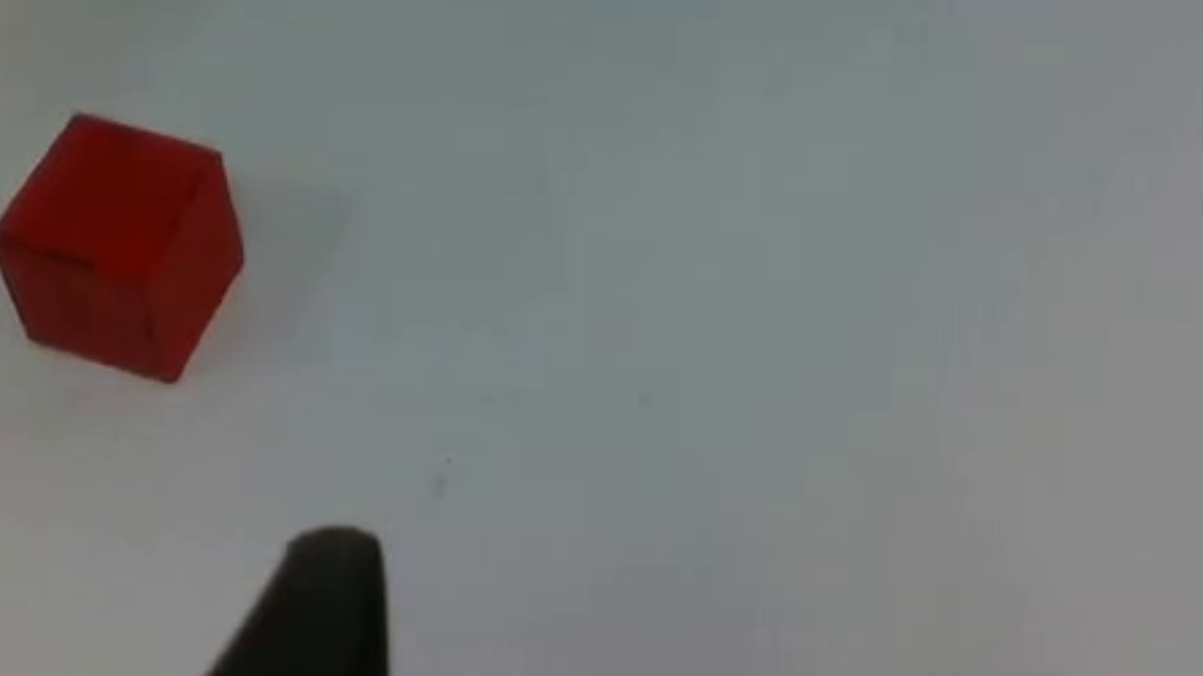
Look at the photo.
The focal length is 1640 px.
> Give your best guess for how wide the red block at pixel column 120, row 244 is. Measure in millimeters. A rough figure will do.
66 millimetres
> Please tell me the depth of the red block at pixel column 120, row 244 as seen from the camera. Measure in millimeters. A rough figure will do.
428 millimetres
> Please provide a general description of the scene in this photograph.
The photograph shows a plain, pale grey surface with a few small dark specks on it. A red cube rests towards the upper left, casting a faint shadow. A dark, rounded tip, probably part of the gripper, extends into view from the bottom edge.
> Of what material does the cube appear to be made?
It appears to be made of plastic or painted wood, although the material cannot be determined with certainty.
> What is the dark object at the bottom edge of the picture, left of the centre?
It appears to be the blurred, rounded tip of one of the gripper's fingers.
